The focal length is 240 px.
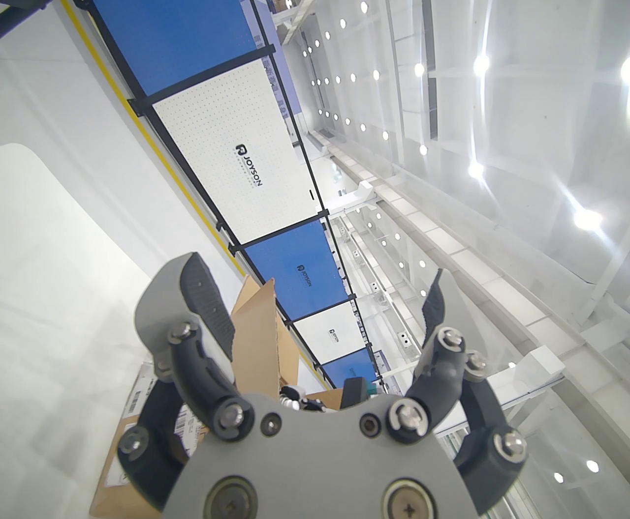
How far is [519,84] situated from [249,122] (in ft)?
17.819

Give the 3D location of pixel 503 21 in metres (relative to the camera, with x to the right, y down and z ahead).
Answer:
(3.423, -4.500, 3.867)

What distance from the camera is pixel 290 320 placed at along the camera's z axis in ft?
11.549

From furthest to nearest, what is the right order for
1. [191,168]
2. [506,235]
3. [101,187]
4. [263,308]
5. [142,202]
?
1. [506,235]
2. [191,168]
3. [142,202]
4. [101,187]
5. [263,308]

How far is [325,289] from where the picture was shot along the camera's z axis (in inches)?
130.80

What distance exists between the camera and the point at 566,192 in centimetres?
420.6

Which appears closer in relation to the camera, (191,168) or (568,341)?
(191,168)

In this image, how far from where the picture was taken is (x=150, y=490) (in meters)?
0.059

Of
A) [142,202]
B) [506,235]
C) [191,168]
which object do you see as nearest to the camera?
[142,202]

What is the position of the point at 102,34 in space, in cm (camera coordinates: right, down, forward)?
(-157.9, -161.6, 148.0)

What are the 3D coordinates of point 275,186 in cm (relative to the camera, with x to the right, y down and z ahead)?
(-46.2, -74.5, 236.5)

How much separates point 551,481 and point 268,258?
848.9 cm

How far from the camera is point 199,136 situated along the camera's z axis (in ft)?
6.479

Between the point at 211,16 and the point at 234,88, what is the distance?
47.1 centimetres

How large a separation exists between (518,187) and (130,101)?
677.4 centimetres

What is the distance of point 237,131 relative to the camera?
6.636 feet

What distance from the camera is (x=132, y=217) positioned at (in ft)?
4.478

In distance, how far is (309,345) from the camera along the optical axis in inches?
156.12

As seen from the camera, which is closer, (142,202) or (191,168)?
(142,202)

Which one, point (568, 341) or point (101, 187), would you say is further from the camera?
point (568, 341)

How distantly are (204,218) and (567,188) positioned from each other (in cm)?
622.1

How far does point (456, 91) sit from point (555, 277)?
4904 millimetres

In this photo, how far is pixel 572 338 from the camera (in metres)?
4.812
